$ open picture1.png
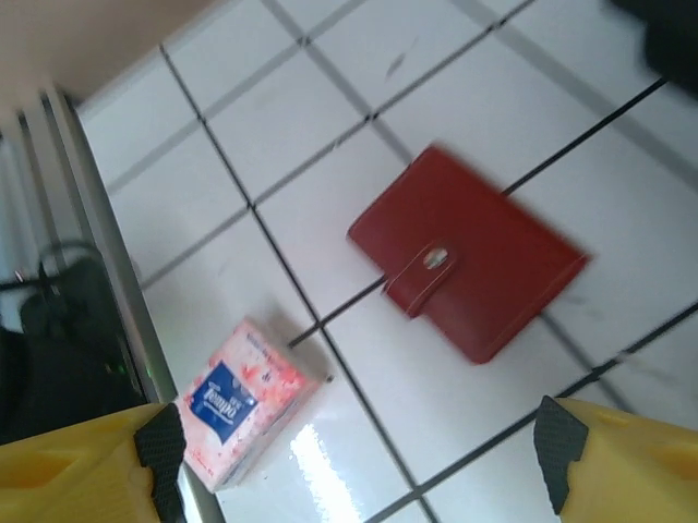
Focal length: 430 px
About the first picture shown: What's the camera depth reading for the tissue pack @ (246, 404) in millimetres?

Roughly 216 mm

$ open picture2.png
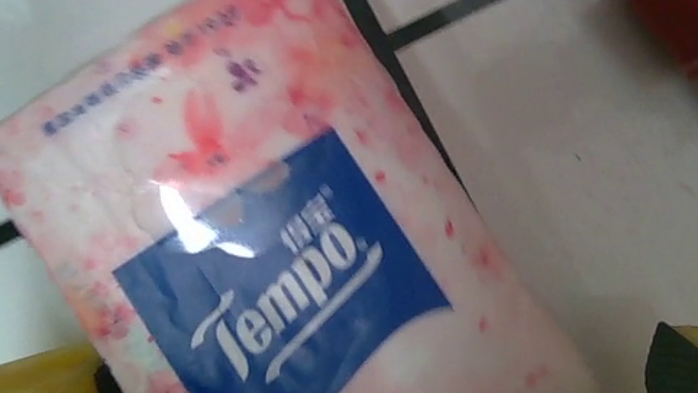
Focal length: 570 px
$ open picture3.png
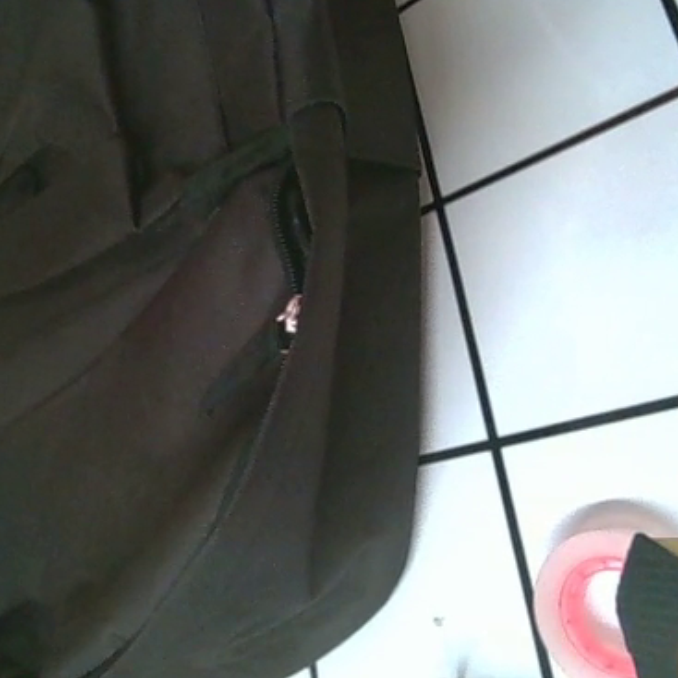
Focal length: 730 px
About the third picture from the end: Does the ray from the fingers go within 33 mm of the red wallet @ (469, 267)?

Nope

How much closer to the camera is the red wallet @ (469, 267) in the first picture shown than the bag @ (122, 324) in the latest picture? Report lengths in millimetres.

83 mm

